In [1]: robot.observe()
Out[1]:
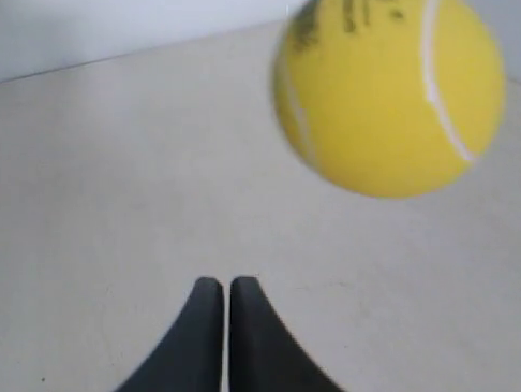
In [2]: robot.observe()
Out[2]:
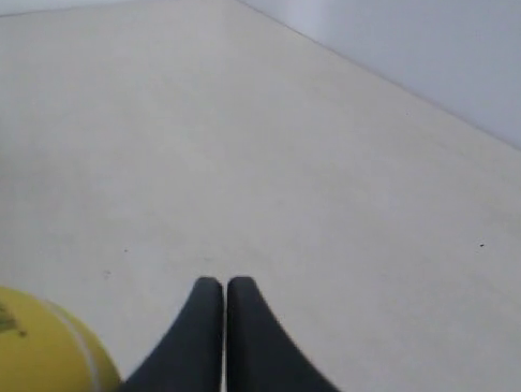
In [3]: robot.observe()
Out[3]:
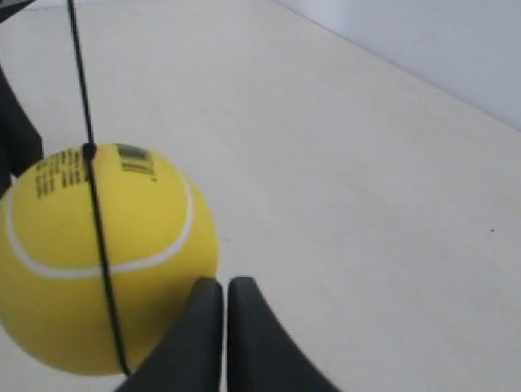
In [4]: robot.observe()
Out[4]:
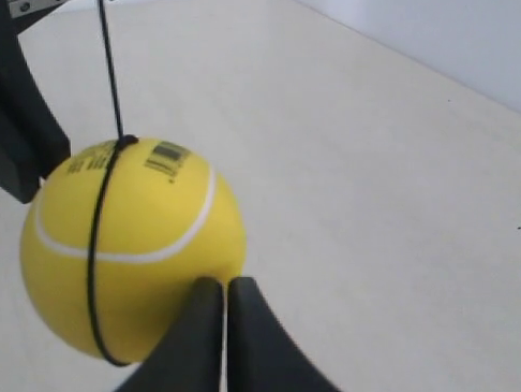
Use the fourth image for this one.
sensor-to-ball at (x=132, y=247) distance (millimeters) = 108
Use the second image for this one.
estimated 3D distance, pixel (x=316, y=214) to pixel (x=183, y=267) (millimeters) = 111
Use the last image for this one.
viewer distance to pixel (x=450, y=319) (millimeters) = 310
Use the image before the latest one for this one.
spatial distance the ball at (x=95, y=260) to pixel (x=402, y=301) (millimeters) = 251
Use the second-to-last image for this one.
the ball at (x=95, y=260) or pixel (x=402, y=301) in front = ball at (x=95, y=260)
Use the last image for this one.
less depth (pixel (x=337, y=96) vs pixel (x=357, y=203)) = pixel (x=357, y=203)
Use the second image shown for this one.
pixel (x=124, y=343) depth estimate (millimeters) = 288
